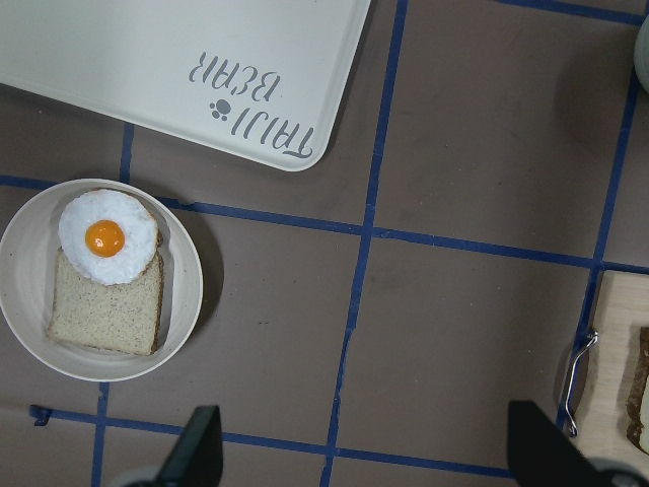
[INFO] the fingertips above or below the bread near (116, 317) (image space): Below.
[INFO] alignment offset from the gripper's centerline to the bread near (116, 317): Left by 8.7 in, down by 1.9 in.
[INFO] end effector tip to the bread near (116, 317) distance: 14.7 in.
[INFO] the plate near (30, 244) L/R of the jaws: Left.
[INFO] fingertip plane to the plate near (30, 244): 11.9 in.
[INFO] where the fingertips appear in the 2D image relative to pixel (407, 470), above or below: Above.
